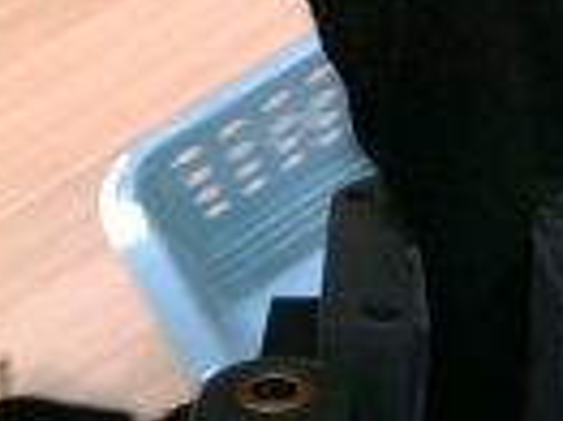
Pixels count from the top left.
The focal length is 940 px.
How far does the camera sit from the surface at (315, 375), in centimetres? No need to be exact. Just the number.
8

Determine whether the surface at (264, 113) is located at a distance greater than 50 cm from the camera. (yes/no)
No.

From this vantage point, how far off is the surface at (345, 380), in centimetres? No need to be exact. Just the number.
8

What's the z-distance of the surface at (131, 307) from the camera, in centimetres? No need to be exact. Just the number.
33

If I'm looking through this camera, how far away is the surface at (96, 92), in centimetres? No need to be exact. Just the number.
36

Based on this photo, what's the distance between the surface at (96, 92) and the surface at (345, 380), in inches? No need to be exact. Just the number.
12

